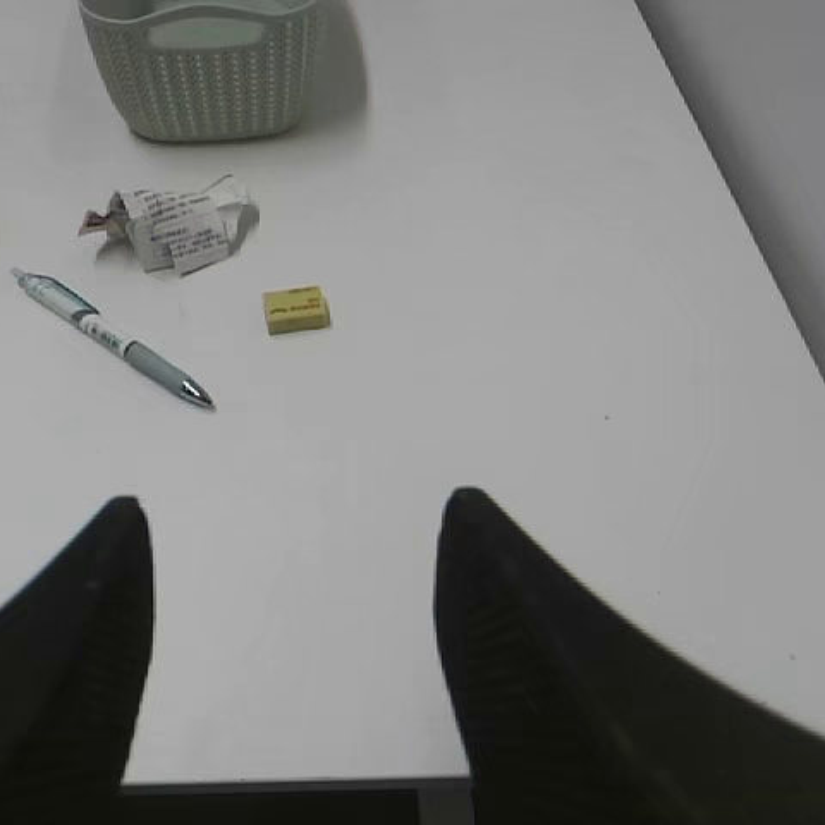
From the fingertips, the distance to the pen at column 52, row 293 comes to 36.7 cm.
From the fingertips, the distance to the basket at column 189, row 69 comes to 42.5 cm.
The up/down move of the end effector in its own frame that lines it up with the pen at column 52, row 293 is 7.2 cm down.
